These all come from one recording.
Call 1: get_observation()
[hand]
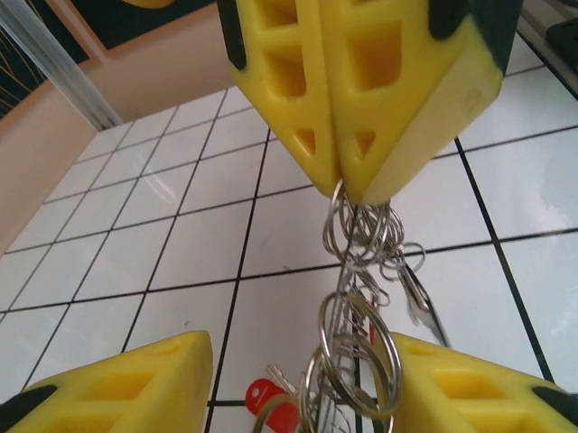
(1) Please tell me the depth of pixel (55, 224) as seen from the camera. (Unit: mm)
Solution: It's 507 mm away.
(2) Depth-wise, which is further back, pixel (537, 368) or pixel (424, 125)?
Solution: That would be pixel (537, 368).
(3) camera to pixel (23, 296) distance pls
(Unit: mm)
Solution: 414 mm.
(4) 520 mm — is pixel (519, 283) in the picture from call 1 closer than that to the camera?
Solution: Yep.
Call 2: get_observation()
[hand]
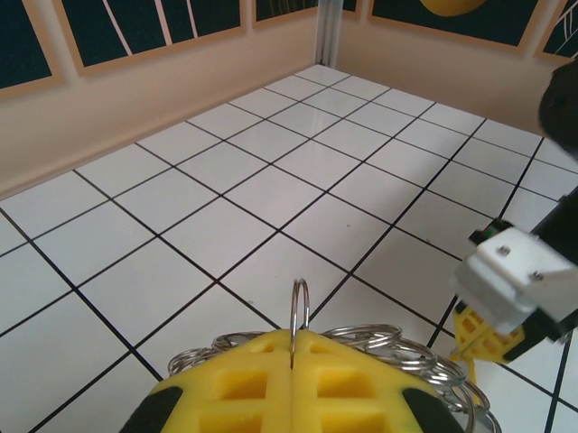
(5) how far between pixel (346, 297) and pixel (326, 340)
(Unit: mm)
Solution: About 286 mm apart.
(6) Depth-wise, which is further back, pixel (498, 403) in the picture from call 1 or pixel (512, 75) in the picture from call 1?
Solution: Looks like pixel (512, 75) in the picture from call 1.
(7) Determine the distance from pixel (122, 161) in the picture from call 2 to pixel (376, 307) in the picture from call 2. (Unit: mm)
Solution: Roughly 408 mm in a straight line.
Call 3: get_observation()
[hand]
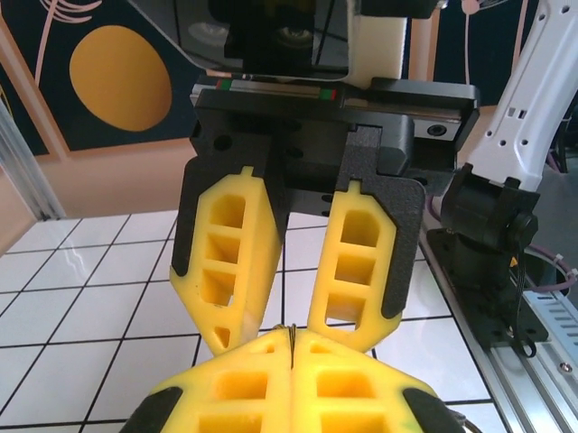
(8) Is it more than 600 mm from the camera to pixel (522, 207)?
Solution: Nope.
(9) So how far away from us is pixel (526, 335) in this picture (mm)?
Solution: 369 mm from the camera.
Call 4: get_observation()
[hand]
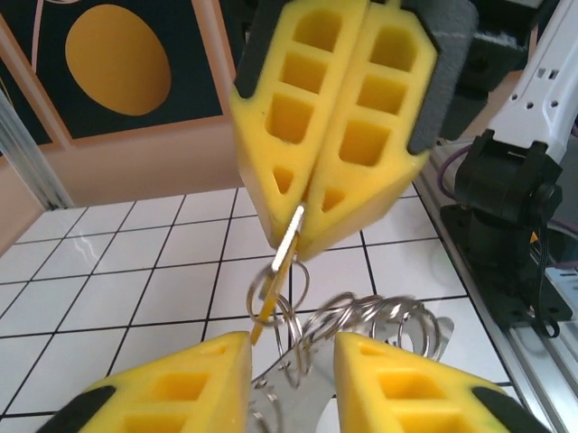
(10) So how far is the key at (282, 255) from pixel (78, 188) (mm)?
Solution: That's roughly 815 mm.
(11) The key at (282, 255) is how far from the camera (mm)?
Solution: Roughly 83 mm from the viewpoint.
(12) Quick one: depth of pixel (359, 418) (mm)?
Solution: Roughly 65 mm.
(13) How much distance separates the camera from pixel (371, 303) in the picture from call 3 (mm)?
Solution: About 102 mm.
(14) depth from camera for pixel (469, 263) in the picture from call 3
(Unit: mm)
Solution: I'd say 416 mm.
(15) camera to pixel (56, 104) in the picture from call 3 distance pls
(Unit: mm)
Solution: Pixel (56, 104) in the picture from call 3 sits about 652 mm away.
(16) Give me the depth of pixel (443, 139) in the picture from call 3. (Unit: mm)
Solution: Around 123 mm.
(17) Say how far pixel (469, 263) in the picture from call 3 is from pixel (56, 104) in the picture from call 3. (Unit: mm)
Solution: roughly 731 mm
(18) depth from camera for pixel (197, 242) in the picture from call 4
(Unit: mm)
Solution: 547 mm, roughly.
